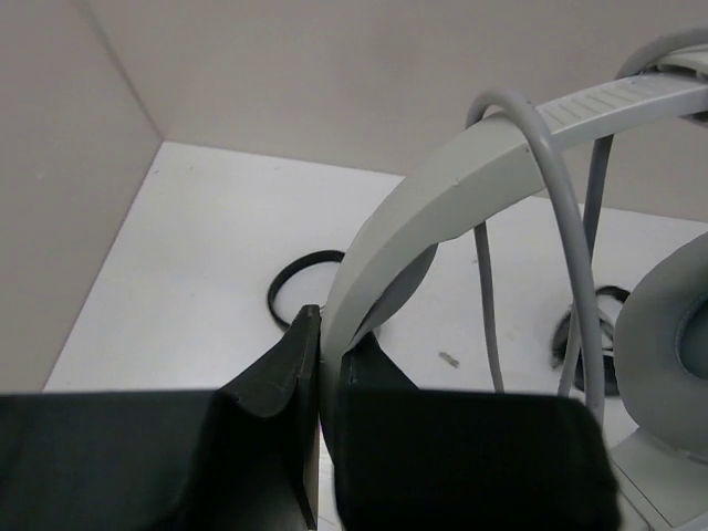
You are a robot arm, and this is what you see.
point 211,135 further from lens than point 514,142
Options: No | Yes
Yes

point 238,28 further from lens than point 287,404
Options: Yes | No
Yes

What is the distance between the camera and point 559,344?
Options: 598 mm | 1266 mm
598 mm

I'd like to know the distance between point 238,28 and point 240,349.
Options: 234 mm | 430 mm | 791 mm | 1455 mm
430 mm

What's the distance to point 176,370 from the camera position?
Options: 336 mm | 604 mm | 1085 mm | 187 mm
604 mm

